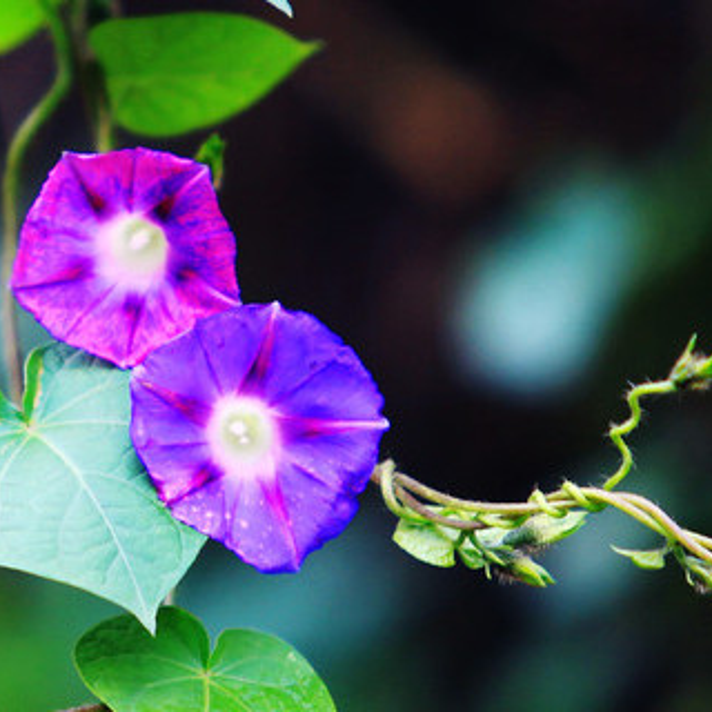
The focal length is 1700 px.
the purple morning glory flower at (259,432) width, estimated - 4.4 centimetres.
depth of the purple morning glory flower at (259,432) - 30.2 centimetres.
